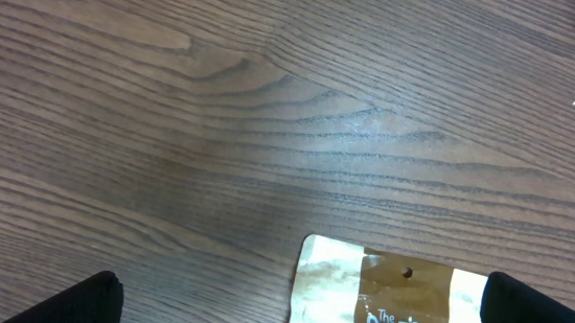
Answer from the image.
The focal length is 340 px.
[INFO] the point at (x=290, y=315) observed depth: 0.242 m.
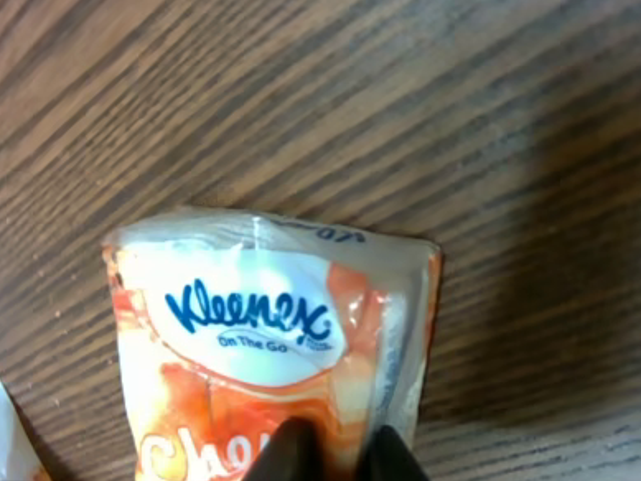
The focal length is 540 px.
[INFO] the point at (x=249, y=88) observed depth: 0.098 m.
